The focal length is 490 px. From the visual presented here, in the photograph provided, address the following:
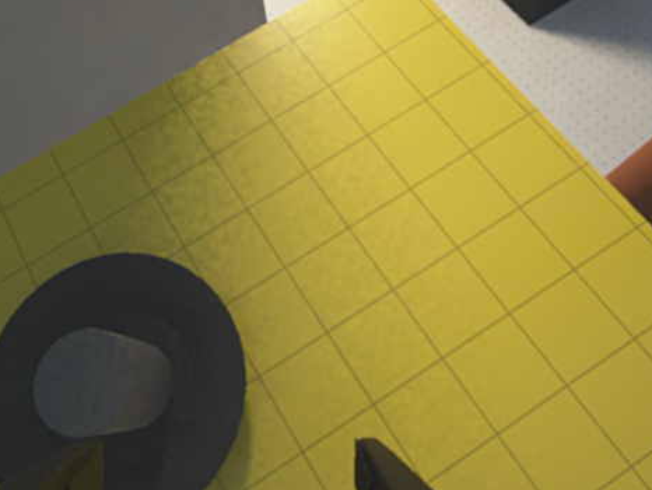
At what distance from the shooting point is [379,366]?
0.323 m

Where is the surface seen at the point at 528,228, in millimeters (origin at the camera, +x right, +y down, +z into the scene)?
(137, -11, 349)

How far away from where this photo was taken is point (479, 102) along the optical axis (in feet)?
1.242

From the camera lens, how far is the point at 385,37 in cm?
39.8

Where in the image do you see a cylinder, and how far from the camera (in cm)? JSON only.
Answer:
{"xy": [101, 384], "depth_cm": 25.4}

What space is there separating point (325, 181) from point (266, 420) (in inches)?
6.68

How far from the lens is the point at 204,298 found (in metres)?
0.319

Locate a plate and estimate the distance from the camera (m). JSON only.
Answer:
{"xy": [150, 452], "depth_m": 0.305}

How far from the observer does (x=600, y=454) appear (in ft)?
1.007

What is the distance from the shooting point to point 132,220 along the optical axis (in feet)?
1.166

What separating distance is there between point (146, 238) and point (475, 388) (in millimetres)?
245

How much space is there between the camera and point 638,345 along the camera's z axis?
325mm

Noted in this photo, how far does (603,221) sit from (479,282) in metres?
0.095

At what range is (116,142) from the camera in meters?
0.375

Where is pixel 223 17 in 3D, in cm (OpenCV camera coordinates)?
(-17.0, -37.3, 79.0)
